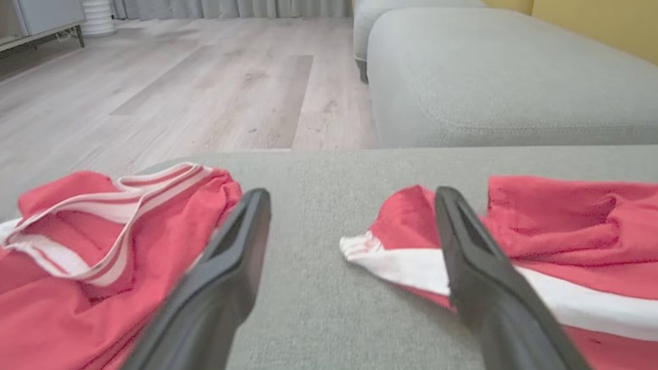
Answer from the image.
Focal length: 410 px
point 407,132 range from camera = 0.714 meters
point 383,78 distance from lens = 1.069 meters
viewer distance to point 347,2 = 3.536 meters
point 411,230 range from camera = 0.267 meters
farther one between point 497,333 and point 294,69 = point 294,69
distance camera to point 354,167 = 0.413 meters
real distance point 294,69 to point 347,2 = 1.769 meters
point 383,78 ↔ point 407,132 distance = 0.402 meters
